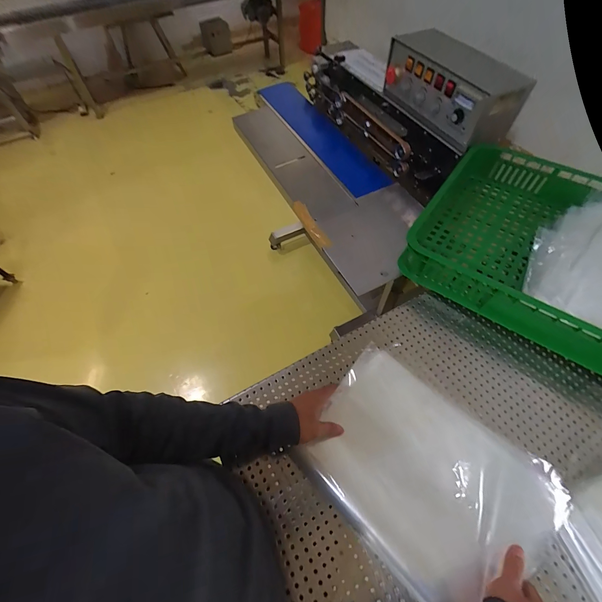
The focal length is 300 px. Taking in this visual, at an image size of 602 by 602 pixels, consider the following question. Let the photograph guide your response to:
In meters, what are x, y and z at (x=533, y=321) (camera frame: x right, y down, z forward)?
(0.425, 0.038, 0.554)

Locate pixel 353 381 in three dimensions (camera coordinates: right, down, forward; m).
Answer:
(0.091, 0.140, 0.527)

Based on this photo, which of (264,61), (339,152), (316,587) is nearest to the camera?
(316,587)

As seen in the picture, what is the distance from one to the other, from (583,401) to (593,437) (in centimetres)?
5.9

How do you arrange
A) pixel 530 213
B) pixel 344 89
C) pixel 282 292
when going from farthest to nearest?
pixel 282 292 > pixel 344 89 > pixel 530 213

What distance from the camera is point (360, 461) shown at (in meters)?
0.491

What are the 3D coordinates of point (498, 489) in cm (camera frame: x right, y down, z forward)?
(27.6, 26.3, 42.4)

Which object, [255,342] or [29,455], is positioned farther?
[255,342]

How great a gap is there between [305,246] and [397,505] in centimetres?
150.8

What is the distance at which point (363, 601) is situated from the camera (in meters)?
0.396

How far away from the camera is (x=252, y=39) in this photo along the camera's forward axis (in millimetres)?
2085

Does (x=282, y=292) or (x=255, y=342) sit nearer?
(x=282, y=292)

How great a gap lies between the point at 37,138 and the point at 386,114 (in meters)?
2.128

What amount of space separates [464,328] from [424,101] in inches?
24.13

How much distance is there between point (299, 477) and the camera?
0.472m

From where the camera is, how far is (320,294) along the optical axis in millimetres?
1962

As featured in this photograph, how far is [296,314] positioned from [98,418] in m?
1.766

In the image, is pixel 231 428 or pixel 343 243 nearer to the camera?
pixel 231 428

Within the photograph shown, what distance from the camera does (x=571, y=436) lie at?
48.4 centimetres

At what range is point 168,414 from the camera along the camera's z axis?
1.291 ft

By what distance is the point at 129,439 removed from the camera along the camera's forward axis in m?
0.352

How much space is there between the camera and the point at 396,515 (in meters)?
0.458

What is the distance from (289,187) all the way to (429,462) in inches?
36.59
